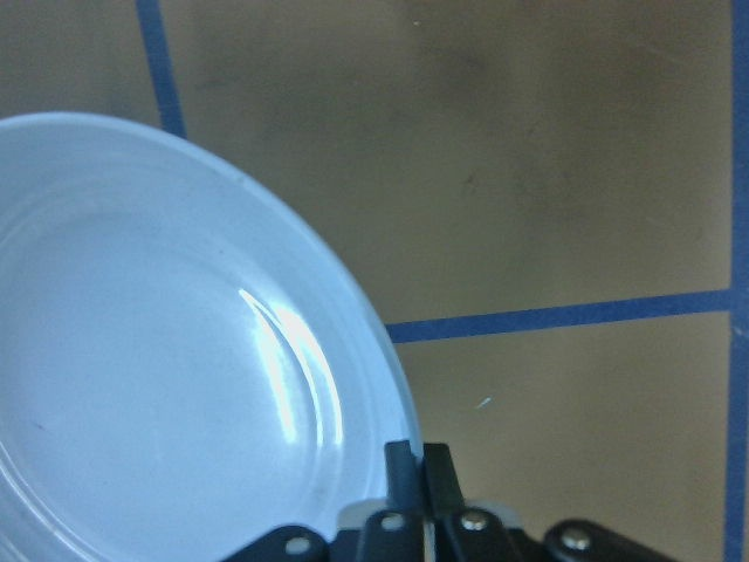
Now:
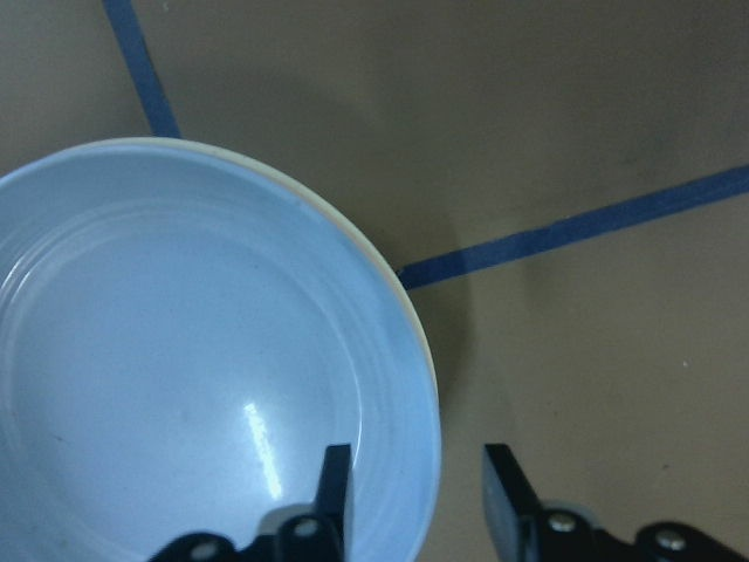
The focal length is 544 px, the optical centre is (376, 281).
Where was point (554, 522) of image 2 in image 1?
on the gripper
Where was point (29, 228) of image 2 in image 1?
out of view
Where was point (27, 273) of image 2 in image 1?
out of view
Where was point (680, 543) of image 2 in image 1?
on the gripper
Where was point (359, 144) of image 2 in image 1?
out of view
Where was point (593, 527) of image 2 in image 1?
on the gripper
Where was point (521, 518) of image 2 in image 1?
on the gripper
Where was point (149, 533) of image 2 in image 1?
out of view
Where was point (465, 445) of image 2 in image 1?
out of view
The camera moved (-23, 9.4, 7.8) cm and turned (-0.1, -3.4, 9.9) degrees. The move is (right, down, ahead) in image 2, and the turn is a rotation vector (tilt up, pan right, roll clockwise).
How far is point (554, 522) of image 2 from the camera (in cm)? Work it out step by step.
Same point in image 1: it moves with the camera, so can't triangulate
Depth by eye ≈ 11.2 cm
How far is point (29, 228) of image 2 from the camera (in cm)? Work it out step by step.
Same point in image 1: out of view, so can't triangulate
Depth by eye ≈ 19.9 cm
